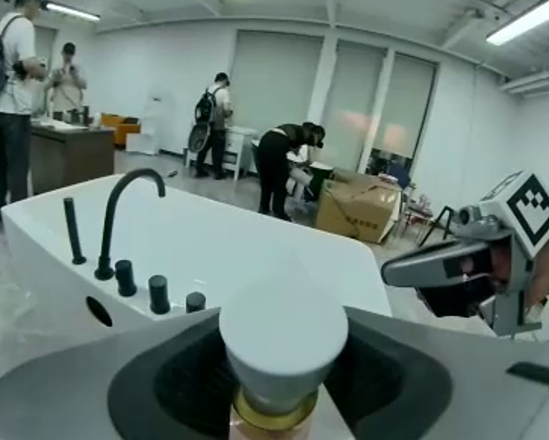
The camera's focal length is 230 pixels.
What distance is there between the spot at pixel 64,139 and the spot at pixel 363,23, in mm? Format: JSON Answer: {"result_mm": 3942}
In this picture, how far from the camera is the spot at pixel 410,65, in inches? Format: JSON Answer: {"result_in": 111.6}
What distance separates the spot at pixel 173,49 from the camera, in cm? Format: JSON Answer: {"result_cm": 350.9}
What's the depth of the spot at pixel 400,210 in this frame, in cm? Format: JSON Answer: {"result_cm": 221.6}
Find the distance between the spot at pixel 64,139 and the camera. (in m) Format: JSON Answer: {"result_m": 1.240}
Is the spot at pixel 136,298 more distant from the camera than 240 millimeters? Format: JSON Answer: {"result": true}
